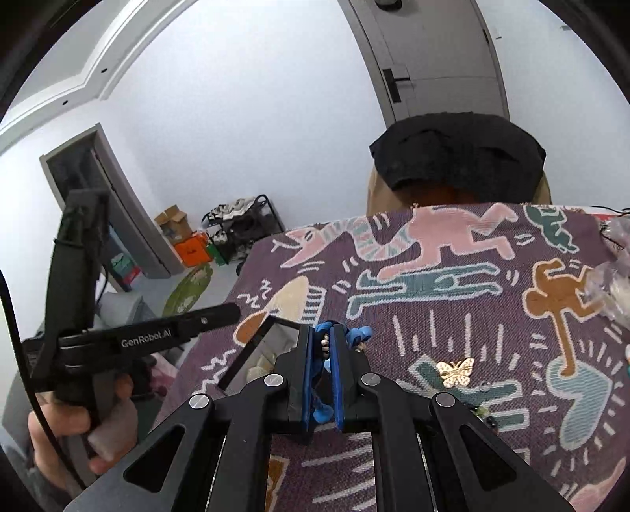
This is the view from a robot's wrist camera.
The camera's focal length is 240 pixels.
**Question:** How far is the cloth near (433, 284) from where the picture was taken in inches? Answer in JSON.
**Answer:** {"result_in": 12.3}

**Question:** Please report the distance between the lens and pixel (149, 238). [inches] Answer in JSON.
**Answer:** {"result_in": 87.5}

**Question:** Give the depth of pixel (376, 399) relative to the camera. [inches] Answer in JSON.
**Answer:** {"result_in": 2.8}

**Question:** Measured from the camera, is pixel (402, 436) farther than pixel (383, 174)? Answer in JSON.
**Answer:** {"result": false}

